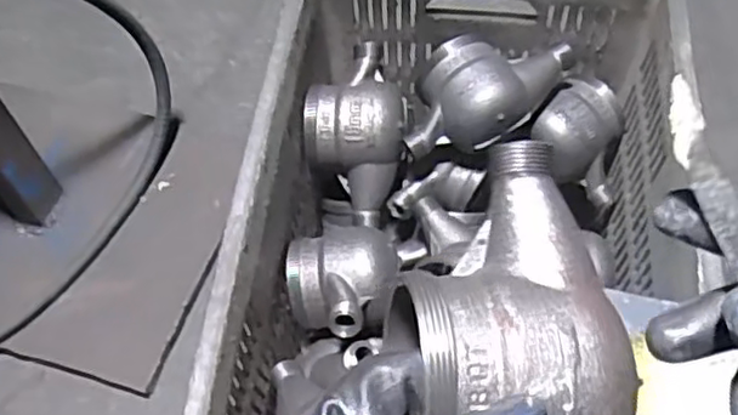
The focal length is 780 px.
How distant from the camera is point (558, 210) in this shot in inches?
11.51

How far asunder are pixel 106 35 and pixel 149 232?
0.30m

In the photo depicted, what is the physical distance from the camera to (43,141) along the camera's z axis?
0.83 m

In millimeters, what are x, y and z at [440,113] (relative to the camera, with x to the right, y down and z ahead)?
(60, -79, 655)

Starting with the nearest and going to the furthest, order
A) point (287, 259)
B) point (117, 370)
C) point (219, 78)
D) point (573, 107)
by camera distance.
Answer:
1. point (287, 259)
2. point (573, 107)
3. point (117, 370)
4. point (219, 78)

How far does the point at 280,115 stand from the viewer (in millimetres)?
594

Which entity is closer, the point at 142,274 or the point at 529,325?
the point at 529,325

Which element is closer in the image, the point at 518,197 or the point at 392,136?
the point at 518,197

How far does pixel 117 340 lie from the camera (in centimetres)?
76.9

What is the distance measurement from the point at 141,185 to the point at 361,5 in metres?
0.32

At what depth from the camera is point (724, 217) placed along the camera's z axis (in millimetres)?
259

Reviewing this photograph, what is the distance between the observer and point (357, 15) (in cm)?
69.6

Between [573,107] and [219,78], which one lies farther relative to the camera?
[219,78]

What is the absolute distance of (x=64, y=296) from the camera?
30.80 inches

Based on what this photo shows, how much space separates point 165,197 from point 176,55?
0.694 ft

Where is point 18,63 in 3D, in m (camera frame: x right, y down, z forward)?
(-0.429, -0.176, 0.955)

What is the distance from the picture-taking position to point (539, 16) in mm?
673

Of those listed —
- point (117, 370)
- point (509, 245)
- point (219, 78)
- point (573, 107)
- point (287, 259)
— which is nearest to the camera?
point (509, 245)

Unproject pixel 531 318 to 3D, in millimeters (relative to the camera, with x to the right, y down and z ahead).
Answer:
(55, 38, 264)

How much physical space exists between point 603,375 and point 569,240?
0.05 metres

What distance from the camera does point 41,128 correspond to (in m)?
0.83

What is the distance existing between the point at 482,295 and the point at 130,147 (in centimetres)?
67.1

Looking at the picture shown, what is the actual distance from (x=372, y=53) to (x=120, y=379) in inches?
15.60
